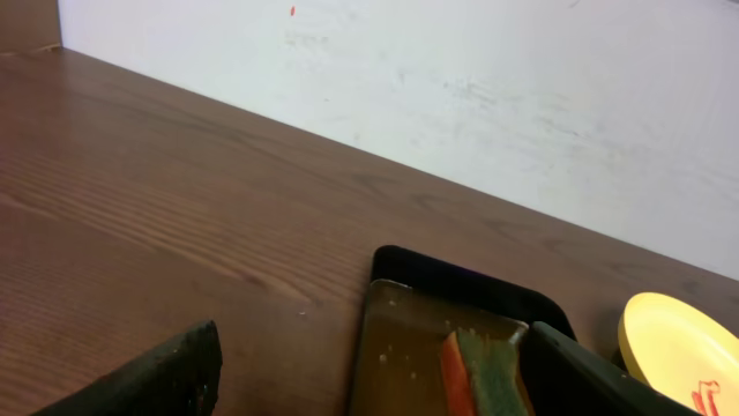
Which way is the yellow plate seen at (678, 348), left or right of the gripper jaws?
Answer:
Right, I think.
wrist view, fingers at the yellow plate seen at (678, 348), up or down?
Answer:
Down from the camera's view.
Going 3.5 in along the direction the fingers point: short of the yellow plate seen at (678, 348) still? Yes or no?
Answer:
Yes.
